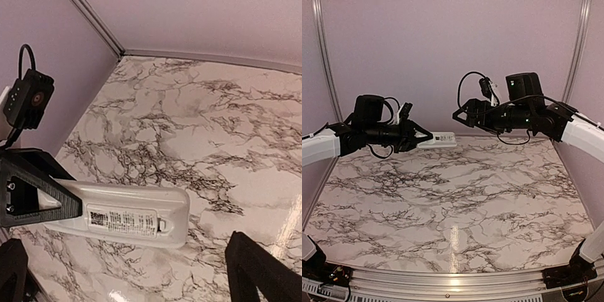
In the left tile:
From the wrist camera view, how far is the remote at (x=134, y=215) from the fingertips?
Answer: Around 79 millimetres
